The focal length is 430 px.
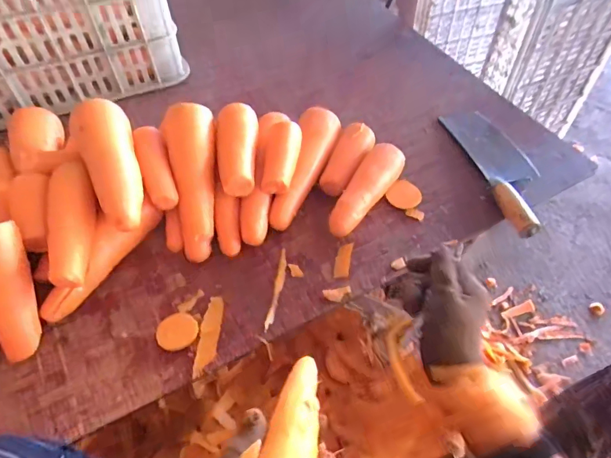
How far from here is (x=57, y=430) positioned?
16.57 inches

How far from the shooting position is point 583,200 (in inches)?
39.84

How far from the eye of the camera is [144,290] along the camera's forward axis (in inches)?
20.10

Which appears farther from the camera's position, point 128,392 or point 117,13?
point 117,13

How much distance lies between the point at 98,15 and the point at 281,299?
0.484 meters

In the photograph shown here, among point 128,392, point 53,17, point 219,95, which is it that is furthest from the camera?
point 219,95

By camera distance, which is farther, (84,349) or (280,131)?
(280,131)

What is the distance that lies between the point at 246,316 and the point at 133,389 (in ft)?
0.426

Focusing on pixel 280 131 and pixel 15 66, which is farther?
pixel 15 66

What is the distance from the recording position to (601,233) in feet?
3.116

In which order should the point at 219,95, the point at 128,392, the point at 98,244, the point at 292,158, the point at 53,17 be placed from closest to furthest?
1. the point at 128,392
2. the point at 98,244
3. the point at 292,158
4. the point at 53,17
5. the point at 219,95

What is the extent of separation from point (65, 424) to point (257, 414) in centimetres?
22.0

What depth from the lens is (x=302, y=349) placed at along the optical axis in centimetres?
56.9

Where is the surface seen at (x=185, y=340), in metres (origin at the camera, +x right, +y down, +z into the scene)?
(-0.126, 0.118, 0.464)

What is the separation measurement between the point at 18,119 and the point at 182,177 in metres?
0.267

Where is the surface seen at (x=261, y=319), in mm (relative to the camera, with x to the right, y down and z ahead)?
(-48, 101, 485)

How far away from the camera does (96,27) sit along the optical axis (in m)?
0.640

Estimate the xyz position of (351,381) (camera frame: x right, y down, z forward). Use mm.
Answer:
(60, 198, 550)

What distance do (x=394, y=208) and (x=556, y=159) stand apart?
0.289m

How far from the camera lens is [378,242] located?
1.790 ft

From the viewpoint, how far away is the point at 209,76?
756 millimetres

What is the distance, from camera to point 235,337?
47.4cm

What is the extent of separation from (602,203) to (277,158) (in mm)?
898
